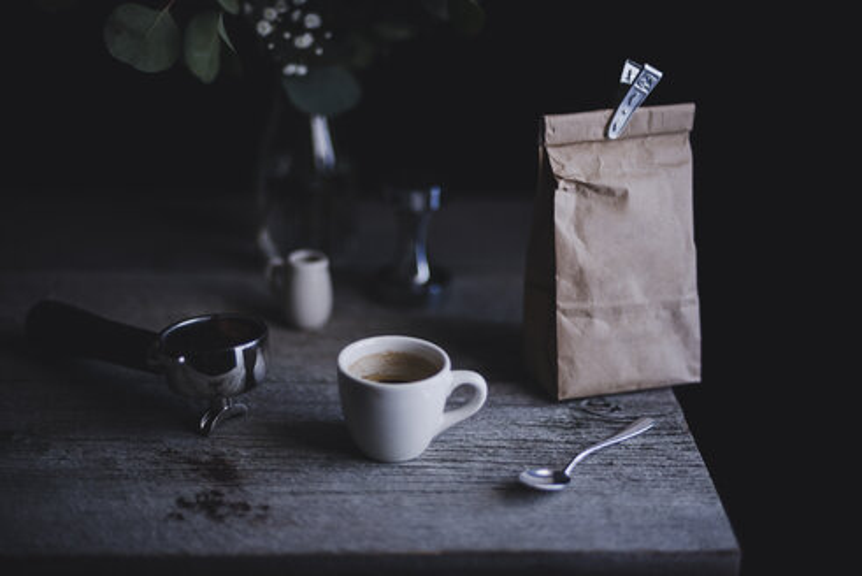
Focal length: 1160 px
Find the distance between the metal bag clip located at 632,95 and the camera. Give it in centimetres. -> About 73.0 cm.
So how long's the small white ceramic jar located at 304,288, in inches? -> I'd guess 2.3 in.
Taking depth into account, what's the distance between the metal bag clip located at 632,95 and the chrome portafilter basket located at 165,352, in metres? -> I get 0.333 m.
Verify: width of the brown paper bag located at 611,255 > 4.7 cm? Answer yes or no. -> yes
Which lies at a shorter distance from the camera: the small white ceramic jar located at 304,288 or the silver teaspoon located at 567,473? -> Going with the silver teaspoon.
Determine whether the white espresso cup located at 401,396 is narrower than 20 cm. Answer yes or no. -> yes
